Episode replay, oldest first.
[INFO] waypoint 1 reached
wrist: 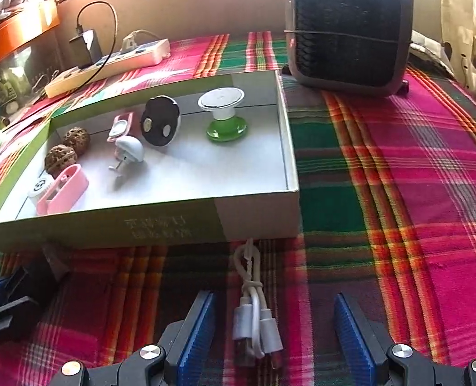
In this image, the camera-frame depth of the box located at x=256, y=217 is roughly 13.0 cm.
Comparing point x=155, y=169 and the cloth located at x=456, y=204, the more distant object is point x=155, y=169.
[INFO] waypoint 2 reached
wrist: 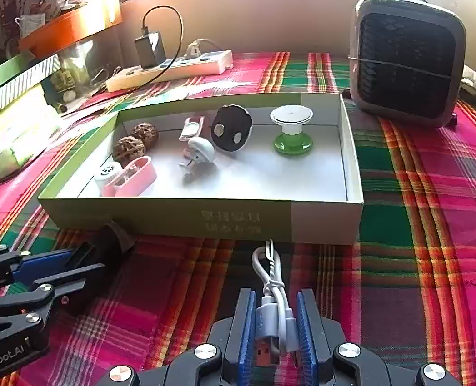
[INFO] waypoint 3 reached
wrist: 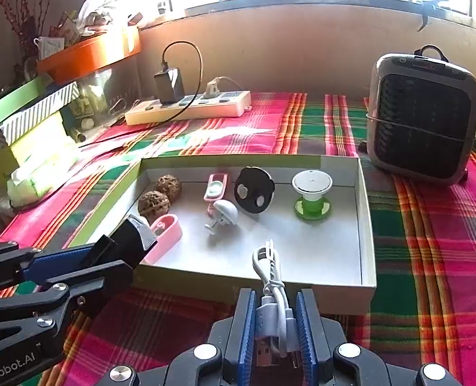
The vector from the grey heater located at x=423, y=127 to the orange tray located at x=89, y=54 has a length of 62.6 cm.
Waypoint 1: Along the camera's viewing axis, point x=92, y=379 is 6.3 cm out.
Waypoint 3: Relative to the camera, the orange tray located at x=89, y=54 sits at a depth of 49.9 cm.
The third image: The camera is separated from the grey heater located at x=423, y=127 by 22.2 cm.
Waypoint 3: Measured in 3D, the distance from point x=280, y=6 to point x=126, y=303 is 59.8 cm.
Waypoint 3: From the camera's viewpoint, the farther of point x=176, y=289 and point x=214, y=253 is point x=214, y=253.
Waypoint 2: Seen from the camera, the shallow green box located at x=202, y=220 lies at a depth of 16.0 cm.
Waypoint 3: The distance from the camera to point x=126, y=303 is 19.7 cm.
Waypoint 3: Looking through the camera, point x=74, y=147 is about 43.5 cm away.
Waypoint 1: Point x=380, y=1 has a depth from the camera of 17.1 cm.
